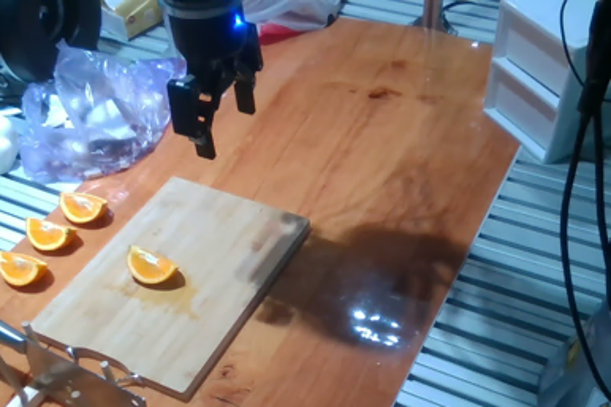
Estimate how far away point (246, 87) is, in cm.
83.7
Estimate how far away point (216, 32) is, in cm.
70.9
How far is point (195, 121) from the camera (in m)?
0.75
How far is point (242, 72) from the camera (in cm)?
79.6
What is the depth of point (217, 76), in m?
0.76
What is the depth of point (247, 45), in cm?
80.4
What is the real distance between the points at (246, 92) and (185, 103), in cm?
12.6
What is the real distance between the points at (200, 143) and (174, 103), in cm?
5.9
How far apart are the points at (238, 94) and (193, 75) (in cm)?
11.3
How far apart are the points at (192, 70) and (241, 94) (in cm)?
11.1
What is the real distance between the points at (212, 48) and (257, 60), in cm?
11.3
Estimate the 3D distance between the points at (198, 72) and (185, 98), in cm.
3.3
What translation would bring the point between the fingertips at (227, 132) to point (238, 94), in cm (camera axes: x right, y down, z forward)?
1.2, -4.7, 1.0
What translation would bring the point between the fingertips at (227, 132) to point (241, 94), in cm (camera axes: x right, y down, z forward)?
1.6, -4.6, 0.8
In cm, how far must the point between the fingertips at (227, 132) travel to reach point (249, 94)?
5.1
